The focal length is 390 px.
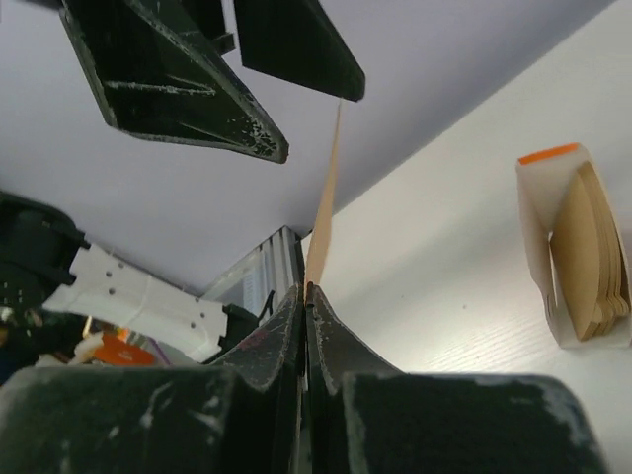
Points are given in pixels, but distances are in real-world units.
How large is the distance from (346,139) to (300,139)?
3.22 inches

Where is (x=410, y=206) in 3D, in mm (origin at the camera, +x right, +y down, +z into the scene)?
(145, -51, 596)

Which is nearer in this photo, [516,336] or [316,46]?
[316,46]

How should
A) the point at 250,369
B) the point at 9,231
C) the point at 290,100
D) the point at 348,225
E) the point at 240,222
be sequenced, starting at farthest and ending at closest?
the point at 240,222 → the point at 348,225 → the point at 290,100 → the point at 9,231 → the point at 250,369

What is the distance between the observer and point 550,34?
614 millimetres

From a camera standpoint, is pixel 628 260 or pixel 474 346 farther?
pixel 474 346

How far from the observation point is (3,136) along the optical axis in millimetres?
599

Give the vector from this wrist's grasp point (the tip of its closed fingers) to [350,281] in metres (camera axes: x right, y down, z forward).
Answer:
(0.057, 0.045, 0.454)

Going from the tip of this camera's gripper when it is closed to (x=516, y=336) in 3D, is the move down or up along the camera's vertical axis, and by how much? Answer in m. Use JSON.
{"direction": "down", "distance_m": 0.079}

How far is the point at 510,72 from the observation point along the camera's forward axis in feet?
2.116

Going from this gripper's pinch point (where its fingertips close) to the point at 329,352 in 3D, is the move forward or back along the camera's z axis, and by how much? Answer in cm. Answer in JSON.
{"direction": "back", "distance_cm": 6.5}

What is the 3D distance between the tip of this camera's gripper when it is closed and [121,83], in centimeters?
11.3

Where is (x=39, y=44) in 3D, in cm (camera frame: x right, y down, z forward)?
(-38.0, -26.8, 52.5)

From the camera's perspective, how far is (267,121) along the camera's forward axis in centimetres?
14.2

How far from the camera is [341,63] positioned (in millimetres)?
179

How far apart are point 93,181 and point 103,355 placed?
37.7cm

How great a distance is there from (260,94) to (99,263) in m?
0.359

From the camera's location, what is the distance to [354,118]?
0.667 metres

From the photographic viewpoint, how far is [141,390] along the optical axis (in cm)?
3.2

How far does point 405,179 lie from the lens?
0.634 meters

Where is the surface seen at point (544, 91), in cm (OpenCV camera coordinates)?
(31.6, -20.6, 53.0)

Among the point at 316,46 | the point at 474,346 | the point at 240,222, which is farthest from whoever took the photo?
the point at 240,222

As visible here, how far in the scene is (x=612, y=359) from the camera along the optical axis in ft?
1.098

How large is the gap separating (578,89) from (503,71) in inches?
6.91

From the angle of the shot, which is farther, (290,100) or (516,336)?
(290,100)

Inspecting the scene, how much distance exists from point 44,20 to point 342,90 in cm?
53.6

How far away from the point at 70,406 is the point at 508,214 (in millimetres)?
514
